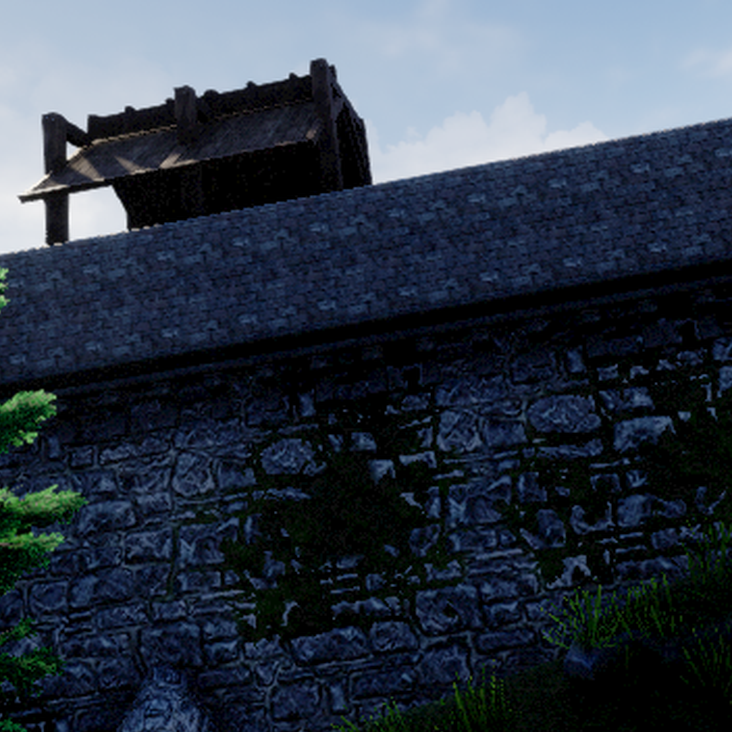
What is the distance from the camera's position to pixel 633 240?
1093cm

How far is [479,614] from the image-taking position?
11.7m

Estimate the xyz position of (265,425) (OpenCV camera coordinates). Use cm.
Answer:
(-177, 104, 1303)

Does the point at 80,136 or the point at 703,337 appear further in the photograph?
the point at 80,136

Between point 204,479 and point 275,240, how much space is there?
4606 millimetres

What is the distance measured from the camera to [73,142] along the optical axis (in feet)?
52.9

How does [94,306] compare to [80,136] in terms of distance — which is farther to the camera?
[80,136]

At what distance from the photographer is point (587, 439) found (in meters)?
11.4

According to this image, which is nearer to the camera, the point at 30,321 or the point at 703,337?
the point at 703,337

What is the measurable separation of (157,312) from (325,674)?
23.4 feet

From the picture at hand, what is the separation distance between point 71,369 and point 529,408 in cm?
849

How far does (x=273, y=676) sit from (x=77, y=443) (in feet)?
18.6

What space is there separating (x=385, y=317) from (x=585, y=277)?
142 inches

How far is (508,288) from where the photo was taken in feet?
37.7

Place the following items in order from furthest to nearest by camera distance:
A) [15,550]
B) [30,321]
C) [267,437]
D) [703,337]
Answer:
[30,321] > [267,437] > [703,337] > [15,550]

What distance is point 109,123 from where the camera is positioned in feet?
54.5

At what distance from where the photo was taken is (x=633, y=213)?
1097 cm

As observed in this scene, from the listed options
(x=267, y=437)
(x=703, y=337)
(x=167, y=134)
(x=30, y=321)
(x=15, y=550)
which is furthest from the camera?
(x=167, y=134)

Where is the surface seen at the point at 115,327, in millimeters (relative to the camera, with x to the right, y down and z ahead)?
(-4556, -795, 13486)

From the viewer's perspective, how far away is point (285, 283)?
12641 millimetres

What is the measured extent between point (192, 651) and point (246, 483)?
3.00 metres

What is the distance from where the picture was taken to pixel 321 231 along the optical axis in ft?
41.2

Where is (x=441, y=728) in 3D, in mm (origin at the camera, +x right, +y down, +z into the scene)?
(917, 4058, 7888)
